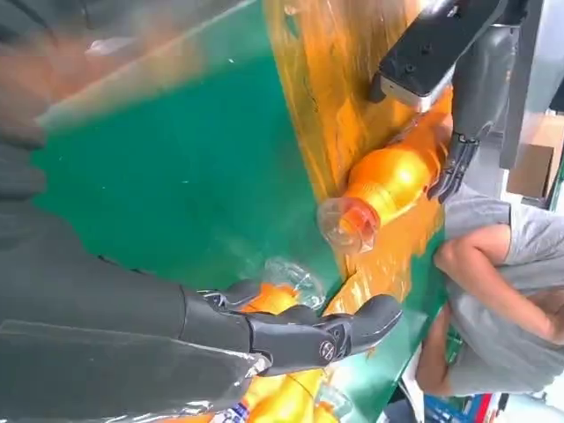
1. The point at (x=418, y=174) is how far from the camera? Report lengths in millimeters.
402 millimeters
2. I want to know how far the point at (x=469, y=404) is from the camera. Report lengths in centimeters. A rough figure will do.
208 centimeters
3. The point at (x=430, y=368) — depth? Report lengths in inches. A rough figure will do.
34 inches
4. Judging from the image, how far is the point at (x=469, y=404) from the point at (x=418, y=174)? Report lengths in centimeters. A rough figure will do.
223 centimeters
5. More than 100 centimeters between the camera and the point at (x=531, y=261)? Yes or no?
no
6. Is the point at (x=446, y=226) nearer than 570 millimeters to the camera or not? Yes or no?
no
